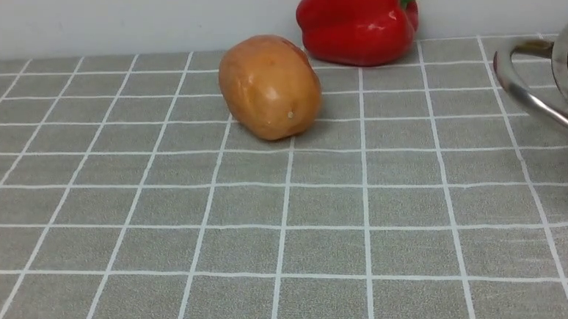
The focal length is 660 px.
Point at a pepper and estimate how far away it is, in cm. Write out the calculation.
Position in the image: (357, 9)
Endpoints: (301, 1), (417, 20)
Size in pixels = sqrt((417 - 301)**2 + (20 - 1)**2) = 118 px
True size ~ 8.9 cm
Distance from the camera = focal length * true size / size in pixels = 660 * 8.9 / 118 = 49.8 cm
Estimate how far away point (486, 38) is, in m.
0.531
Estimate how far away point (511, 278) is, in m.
0.327
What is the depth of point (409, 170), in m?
0.402
